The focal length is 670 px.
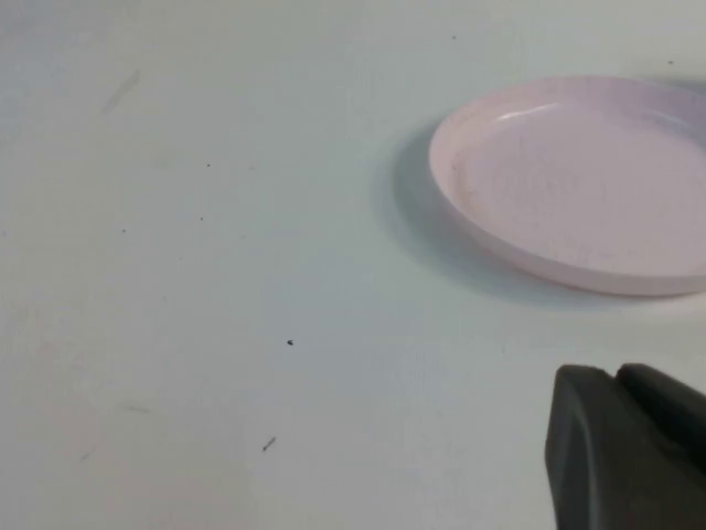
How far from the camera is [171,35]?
1.717 ft

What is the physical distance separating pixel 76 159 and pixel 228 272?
0.466 ft

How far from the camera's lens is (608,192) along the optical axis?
1.160 ft

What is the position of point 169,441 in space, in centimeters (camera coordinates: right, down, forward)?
(-6.7, 6.0, 24.9)

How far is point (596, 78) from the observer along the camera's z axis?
0.41m

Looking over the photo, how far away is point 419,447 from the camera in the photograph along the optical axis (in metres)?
0.25

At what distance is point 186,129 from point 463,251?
197 millimetres

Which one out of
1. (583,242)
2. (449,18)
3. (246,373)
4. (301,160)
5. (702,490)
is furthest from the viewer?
(449,18)

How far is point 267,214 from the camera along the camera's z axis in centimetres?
35.1

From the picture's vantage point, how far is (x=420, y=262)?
0.32 m

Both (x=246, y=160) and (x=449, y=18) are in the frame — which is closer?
(x=246, y=160)

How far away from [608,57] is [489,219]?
0.732 ft

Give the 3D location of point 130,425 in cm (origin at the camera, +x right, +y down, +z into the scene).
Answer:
(-8.3, 5.5, 25.5)

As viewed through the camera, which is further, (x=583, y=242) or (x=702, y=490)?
(x=583, y=242)

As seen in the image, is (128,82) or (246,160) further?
(128,82)

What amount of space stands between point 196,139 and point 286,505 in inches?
9.93

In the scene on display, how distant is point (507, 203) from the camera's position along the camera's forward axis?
0.35 m

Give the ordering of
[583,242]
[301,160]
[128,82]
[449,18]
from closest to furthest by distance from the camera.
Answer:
[583,242]
[301,160]
[128,82]
[449,18]

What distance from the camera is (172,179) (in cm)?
37.7

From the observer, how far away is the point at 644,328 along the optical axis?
0.29 m

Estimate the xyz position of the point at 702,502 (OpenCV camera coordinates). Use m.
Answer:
(0.036, 0.023, 0.068)

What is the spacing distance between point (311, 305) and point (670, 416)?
218 millimetres

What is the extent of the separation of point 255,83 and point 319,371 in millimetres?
262
